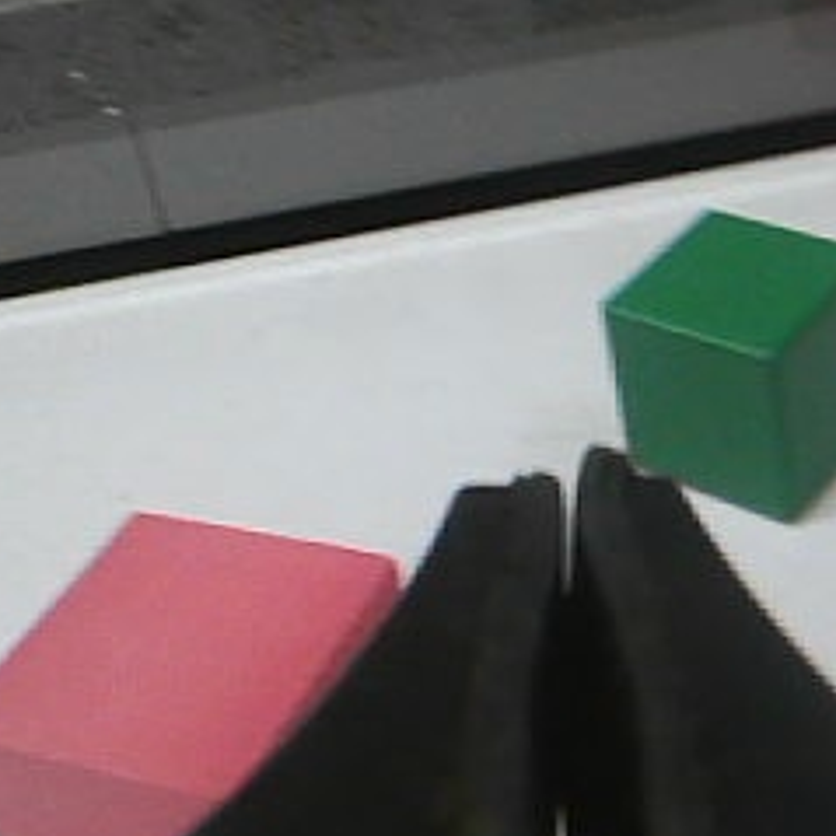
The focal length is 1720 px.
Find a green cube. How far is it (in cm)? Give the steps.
Position in the image: (743, 334)
Edge pixels: (709, 491), (781, 228)
Size in the image = sqrt((781 - 709)^2 + (491 - 228)^2) = 273 px
Actual size ≈ 6.5 cm
Depth = focal length * actual size / size in the image = 1720 * 6.5 / 273 = 41.0 cm
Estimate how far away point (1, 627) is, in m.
0.412
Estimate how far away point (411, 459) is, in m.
0.444
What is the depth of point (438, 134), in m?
0.542
